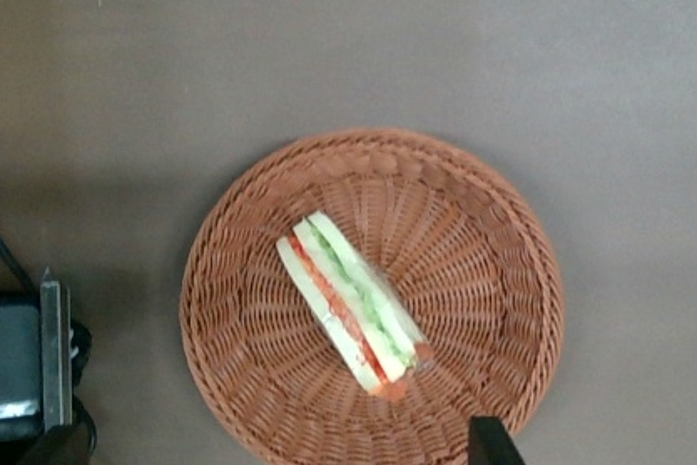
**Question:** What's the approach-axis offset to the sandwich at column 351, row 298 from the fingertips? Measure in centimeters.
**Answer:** 29 cm

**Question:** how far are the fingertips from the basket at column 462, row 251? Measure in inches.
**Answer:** 15 in

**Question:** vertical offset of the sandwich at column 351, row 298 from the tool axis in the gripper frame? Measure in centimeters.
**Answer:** 6 cm down

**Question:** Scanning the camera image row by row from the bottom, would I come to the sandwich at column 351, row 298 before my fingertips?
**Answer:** no

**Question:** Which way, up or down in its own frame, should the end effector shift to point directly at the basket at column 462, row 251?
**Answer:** down

